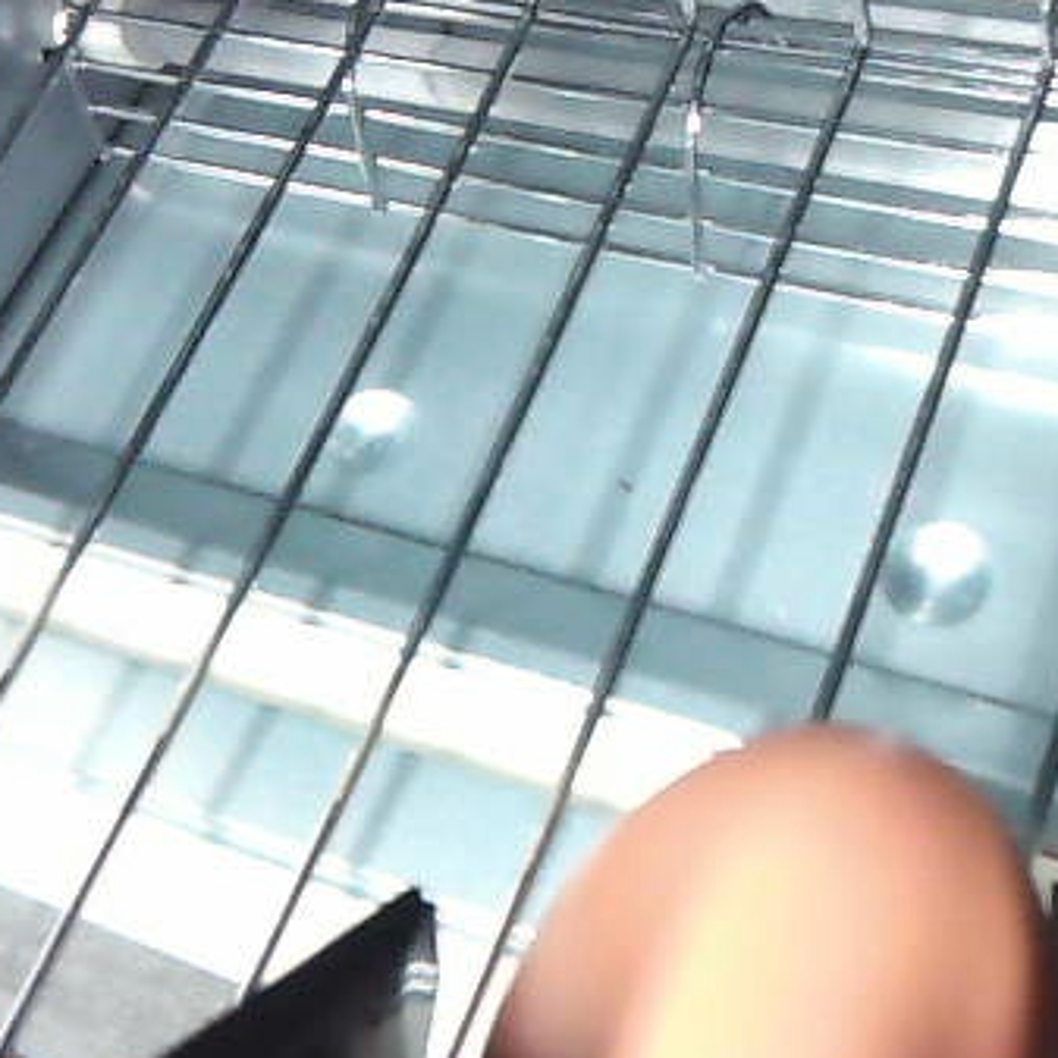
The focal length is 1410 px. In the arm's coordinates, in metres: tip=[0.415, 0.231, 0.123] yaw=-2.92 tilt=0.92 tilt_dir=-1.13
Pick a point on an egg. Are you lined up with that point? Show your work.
Egg: at (767, 1047)
Going straight down, the gripper lands at: (752, 928)
Error right in the picture ≈ 0.005 m
Error up in the picture ≈ -0.013 m
Picture right, in the arm's axes = (cos(yaw), sin(yaw)) = (cos(-2.92), sin(-2.92)) = (-0.976, -0.220)
Picture up, in the arm's axes = (-sin(yaw), cos(yaw)) = (0.220, -0.976)
Move = error right × picture right + error up × picture up = 0.005 × (-0.976, -0.220) + (-0.013) × (0.220, -0.976) = (-0.008, 0.012) m
Target = tip + move = (0.415, 0.231) + (-0.008, 0.012) = (0.407, 0.243) m
Distance to move = √((-0.008)² + 0.012²) = 0.014 m
Lined up (within 0.02 m)? 0.014 < 0.02, so yes
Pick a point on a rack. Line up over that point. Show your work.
Rack: at (707, 437)
Going straight down, the gripper lands at: (752, 928)
Error right in the picture ≈ -0.021 m
Error up in the picture ≈ 0.094 m
Picture right, in the arm's axes = (cos(yaw), sin(yaw)) = (cos(-2.92), sin(-2.92)) = (-0.976, -0.220)
Picture up, in the arm's axes = (-sin(yaw), cos(yaw)) = (0.220, -0.976)
Move = error right × picture right + error up × picture up = -0.021 × (-0.976, -0.220) + 0.094 × (0.220, -0.976) = (0.041, -0.087) m
Target = tip + move = (0.415, 0.231) + (0.041, -0.087) = (0.456, 0.144) m
Distance to move = √(0.041² + (-0.087)²) = 0.096 m
Lined up already (within 0.02 m)? 0.096 ≥ 0.02, so no
